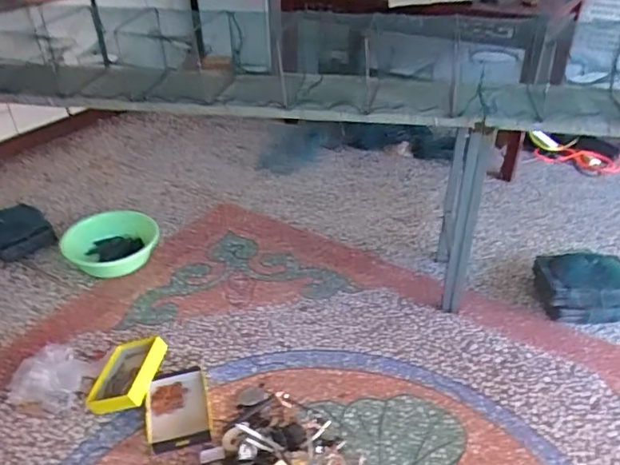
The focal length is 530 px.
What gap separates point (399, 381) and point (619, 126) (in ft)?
2.913

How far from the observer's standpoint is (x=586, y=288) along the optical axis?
160.8 centimetres

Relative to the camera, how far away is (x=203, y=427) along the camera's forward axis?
1349 millimetres

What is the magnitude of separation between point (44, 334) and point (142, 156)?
0.890 m

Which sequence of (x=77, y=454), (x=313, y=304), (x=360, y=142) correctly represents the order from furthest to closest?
(x=360, y=142), (x=313, y=304), (x=77, y=454)

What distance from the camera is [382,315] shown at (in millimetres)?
1670

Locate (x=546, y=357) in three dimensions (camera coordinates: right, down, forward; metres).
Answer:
(0.693, 0.367, 1.555)

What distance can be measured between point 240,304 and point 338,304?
0.315 metres

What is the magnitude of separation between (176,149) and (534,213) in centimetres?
149.9

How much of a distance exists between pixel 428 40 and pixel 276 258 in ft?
2.834

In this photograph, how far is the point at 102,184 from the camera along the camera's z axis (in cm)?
213.9

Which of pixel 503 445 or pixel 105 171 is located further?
pixel 105 171

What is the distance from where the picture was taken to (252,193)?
6.936 feet

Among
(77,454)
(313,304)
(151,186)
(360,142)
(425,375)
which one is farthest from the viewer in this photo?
(360,142)

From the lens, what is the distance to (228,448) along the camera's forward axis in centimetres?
127.8

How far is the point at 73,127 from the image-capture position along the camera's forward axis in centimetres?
226.2

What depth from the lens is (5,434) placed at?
1.326m

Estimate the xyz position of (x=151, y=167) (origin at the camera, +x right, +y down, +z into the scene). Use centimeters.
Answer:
(-64.4, -26.5, 215.2)

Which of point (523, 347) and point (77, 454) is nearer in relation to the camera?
point (77, 454)

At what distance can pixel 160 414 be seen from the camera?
1.374m

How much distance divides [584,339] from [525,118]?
2.355ft

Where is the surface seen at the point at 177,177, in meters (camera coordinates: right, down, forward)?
(-0.524, -0.217, 2.097)

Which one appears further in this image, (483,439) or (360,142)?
(360,142)
